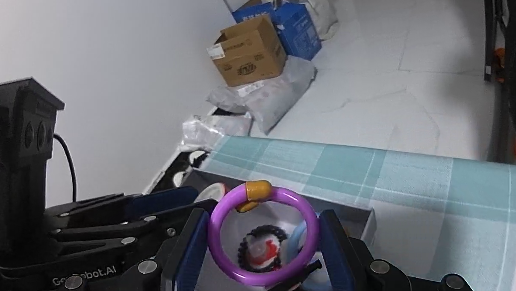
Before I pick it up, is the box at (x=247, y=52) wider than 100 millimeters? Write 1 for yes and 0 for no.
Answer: 1
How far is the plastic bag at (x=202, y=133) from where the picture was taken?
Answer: 1049 millimeters
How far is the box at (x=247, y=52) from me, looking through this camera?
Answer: 1017 millimeters
